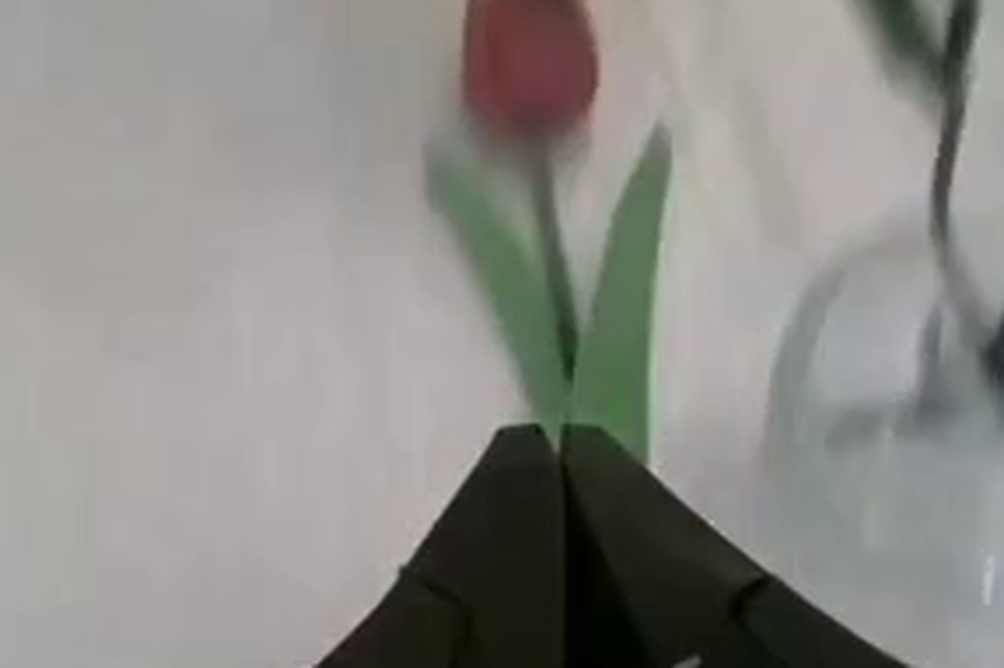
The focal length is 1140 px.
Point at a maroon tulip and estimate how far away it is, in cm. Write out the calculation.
Location: (529, 43)
Edge pixels: (467, 40), (592, 40)
Size in pixels = 592 - 467 = 125 px
Actual size ≈ 3.3 cm
Depth = focal length × actual size / size in pixels = 1140 × 3.3 / 125 = 30.1 cm
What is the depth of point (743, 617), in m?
0.068
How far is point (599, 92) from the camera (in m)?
0.310
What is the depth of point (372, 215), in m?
0.302
